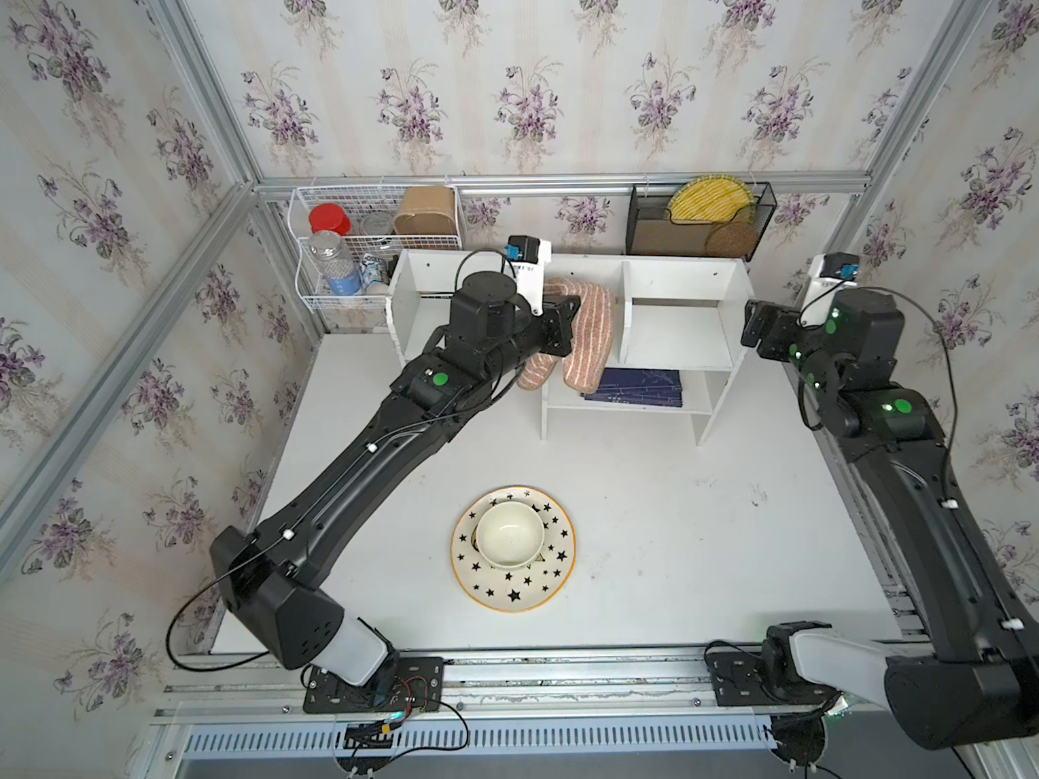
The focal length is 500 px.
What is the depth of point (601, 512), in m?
0.924
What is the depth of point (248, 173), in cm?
91.8
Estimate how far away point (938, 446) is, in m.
0.462
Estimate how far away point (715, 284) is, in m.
0.864
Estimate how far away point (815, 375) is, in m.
0.556
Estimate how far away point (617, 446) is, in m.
1.010
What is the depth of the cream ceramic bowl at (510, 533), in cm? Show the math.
Endpoints: (476, 533), (544, 533)
True span ≈ 11.9 cm
Span in pixels = 544 − 476 = 68 px
Distance from the camera = focal length × true span ÷ span in pixels = 500 × 11.9 ÷ 68 = 87.5 cm
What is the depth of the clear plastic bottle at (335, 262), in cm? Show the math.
Endpoints: (321, 230), (349, 294)
True span ≈ 12.2 cm
Span in pixels = √((349 − 321)² + (294 − 230)²) = 70 px
Distance from the camera = focal length × true span ÷ span in pixels = 500 × 12.2 ÷ 70 = 87.1 cm
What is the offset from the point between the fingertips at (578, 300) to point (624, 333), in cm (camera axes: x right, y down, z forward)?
8.0, 3.7, 9.6
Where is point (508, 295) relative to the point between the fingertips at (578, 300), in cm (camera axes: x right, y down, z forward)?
-8.4, 2.2, -18.3
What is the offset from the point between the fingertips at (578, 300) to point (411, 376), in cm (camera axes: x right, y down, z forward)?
-18.4, 10.4, -17.6
